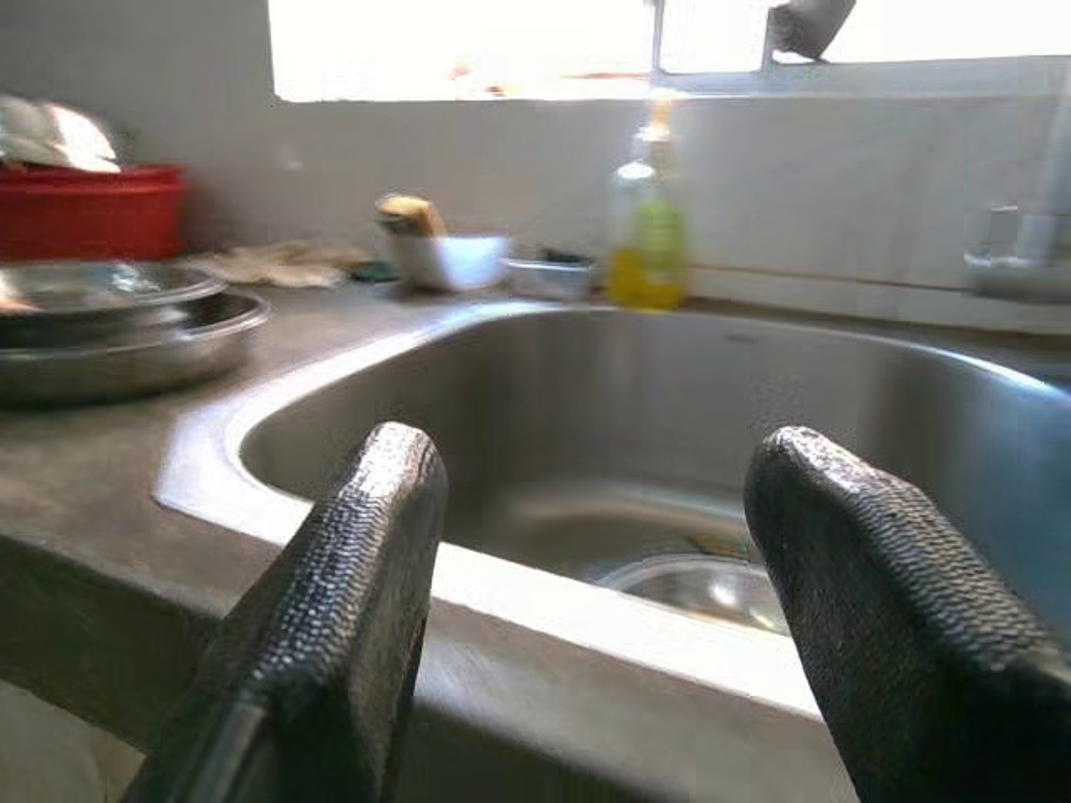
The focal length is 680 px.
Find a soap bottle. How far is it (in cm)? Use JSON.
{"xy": [648, 260], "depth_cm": 61.0}
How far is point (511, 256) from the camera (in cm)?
69.1
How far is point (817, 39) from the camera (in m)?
0.392
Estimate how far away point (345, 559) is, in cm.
6.5
